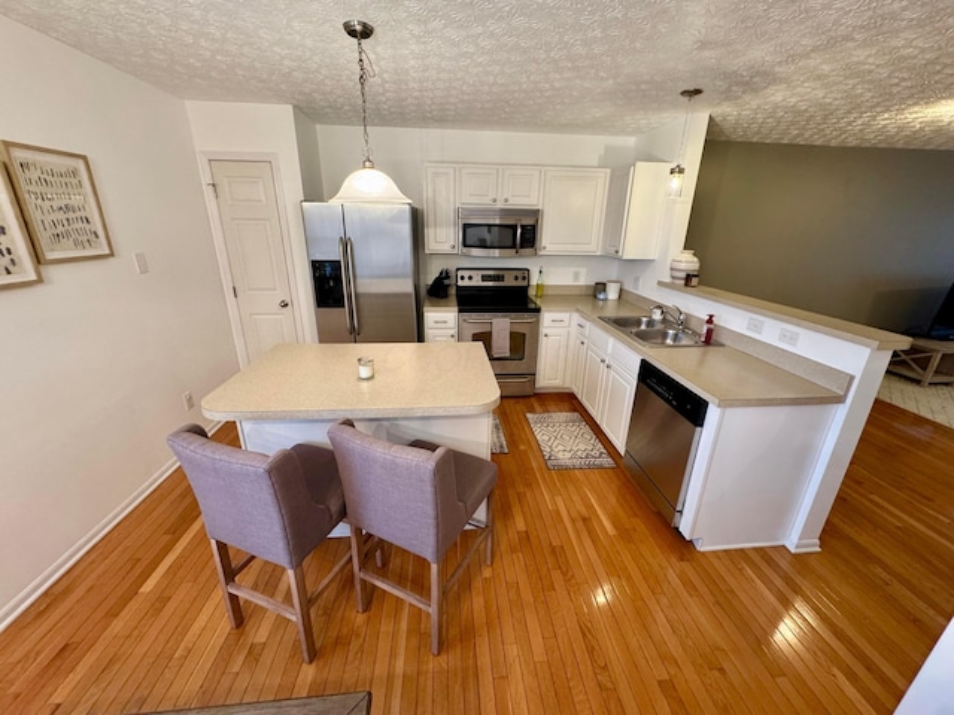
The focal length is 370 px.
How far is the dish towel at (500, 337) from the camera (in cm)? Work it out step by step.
Endpoints: (500, 317), (500, 357)
Physical size ≈ 38.1 cm
Size in the image = 357 − 317 = 40 px
Distance = focal length × physical size / size in the image = 370 × 38.1 / 40 = 352.4 cm
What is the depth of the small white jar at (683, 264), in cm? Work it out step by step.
Endpoints: (683, 249), (683, 283)
Physical size ≈ 26.5 cm
Size in the image = 283 − 249 = 34 px
Distance = focal length × physical size / size in the image = 370 × 26.5 / 34 = 288.4 cm
